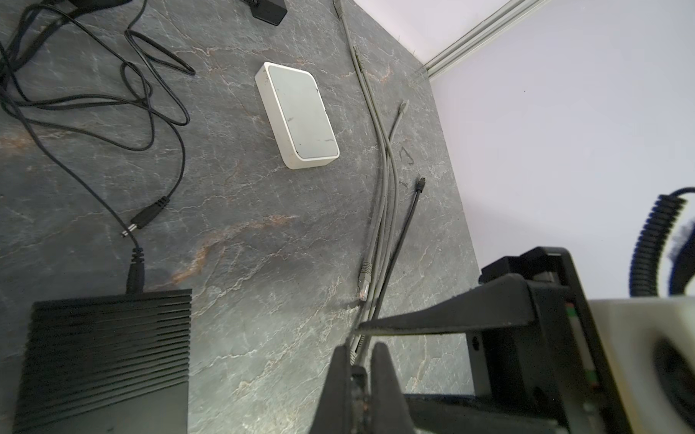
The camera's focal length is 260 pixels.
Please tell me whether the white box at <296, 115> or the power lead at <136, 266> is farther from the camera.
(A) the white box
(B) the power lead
A

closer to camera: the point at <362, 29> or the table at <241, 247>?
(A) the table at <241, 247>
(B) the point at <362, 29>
A

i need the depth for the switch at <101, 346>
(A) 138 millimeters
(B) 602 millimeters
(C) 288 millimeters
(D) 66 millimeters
A

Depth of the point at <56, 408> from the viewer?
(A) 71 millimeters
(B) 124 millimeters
B

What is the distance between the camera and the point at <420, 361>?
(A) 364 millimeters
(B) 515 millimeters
A

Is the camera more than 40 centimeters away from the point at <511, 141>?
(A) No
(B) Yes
B

